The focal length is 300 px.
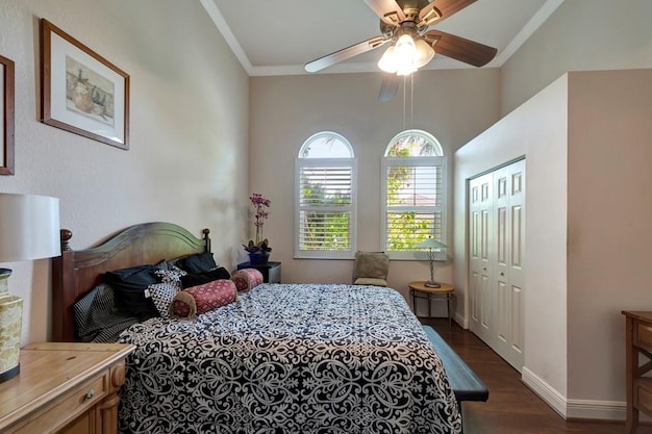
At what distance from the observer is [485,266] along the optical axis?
345 centimetres

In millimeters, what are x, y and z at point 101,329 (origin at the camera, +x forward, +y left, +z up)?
(1636, 1217, -610)

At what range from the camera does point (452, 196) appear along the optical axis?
4.30 m

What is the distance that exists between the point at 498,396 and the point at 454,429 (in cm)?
135

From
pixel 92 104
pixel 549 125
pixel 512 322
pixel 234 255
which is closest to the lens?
pixel 92 104

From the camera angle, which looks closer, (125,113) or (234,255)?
(125,113)

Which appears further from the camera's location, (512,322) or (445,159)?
(445,159)

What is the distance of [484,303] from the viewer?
3.48 m

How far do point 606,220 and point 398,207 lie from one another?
2436mm

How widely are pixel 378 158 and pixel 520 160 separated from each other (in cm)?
192

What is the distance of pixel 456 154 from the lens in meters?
4.21

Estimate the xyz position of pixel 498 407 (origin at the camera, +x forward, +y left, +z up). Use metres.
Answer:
(2.30, -1.30, -1.44)

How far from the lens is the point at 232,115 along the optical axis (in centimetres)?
393

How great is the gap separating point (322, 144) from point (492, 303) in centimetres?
301

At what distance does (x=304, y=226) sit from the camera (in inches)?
177

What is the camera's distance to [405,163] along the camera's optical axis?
14.3ft

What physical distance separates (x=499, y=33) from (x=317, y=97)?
2403mm

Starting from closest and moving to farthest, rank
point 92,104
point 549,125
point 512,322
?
point 92,104 < point 549,125 < point 512,322

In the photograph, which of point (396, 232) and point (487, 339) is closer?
point (487, 339)

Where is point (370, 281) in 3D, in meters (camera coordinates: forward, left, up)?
(3.92, -0.57, -0.83)

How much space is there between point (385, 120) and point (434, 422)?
379 cm

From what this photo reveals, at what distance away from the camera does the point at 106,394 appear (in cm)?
129

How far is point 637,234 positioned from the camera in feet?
6.87
